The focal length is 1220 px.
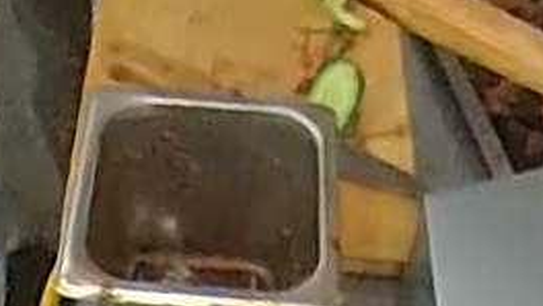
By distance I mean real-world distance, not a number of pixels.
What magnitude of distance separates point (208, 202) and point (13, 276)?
88.1cm

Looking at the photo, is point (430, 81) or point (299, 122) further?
point (430, 81)

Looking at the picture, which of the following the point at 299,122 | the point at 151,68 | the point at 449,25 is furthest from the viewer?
the point at 151,68

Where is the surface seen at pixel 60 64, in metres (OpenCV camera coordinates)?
(-0.258, -0.109, 1.488)

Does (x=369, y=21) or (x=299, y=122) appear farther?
(x=369, y=21)

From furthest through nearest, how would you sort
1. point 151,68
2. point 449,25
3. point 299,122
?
point 151,68
point 299,122
point 449,25

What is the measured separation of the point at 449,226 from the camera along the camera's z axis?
0.689 meters

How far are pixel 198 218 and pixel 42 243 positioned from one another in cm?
84.7

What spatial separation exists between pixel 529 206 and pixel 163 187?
25.4 cm

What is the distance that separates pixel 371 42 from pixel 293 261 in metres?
0.252

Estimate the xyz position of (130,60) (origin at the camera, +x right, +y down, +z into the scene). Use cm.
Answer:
(-10.7, -7.1, 93.1)

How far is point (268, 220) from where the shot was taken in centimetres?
80.5

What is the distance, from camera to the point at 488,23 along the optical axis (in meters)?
0.562

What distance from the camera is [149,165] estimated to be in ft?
2.596

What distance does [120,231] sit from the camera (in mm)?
829

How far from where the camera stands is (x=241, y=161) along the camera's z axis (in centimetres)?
78.4

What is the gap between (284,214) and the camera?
0.799 m

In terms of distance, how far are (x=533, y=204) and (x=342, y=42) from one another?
37.6 cm

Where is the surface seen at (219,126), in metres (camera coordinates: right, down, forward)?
(-0.033, -0.017, 0.765)

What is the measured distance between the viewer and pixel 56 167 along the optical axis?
1655 mm

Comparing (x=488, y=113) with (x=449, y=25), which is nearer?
(x=449, y=25)

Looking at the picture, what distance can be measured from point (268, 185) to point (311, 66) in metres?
0.177

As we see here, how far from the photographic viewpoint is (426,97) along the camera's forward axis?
3.216 feet
